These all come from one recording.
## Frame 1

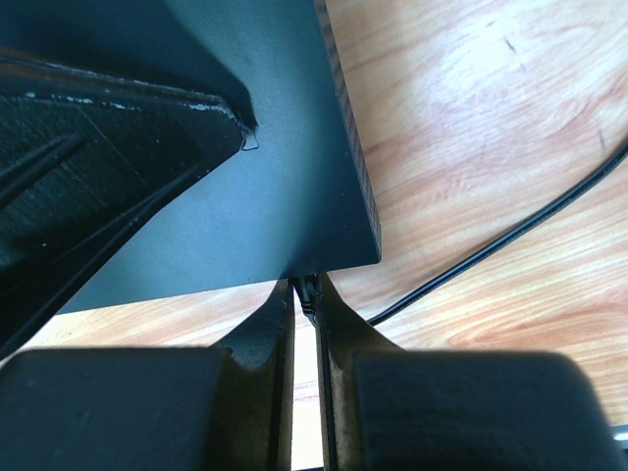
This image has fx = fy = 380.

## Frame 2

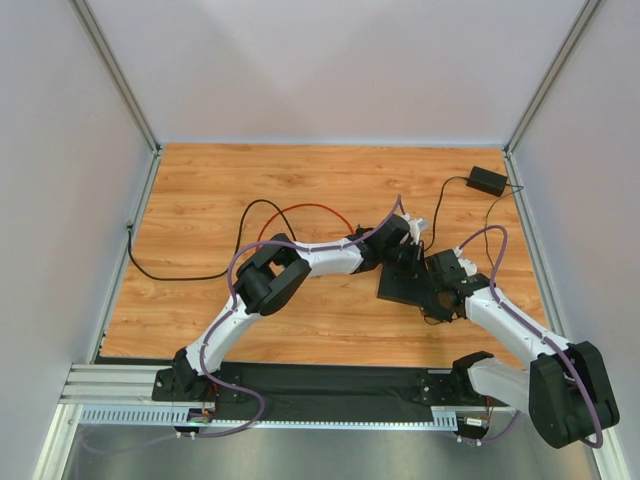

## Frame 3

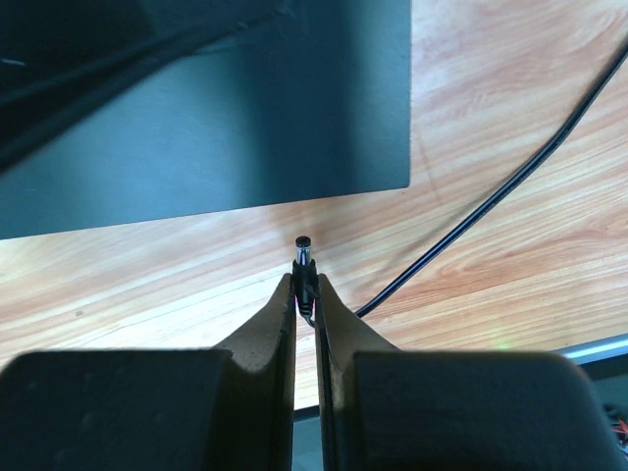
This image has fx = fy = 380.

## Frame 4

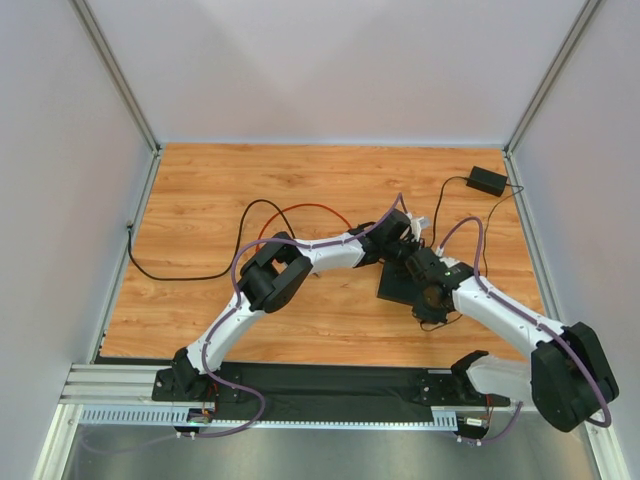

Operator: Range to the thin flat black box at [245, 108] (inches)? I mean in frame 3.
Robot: 3.8
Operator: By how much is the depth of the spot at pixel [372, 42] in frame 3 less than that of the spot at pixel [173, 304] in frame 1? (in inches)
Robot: 3.4
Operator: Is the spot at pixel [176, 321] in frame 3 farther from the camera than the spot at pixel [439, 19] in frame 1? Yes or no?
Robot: yes
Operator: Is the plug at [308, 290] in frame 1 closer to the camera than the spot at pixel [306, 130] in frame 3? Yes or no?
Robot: no
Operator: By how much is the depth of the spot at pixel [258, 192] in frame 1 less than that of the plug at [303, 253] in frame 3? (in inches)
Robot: 1.1
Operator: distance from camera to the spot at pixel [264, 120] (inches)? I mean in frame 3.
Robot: 3.9
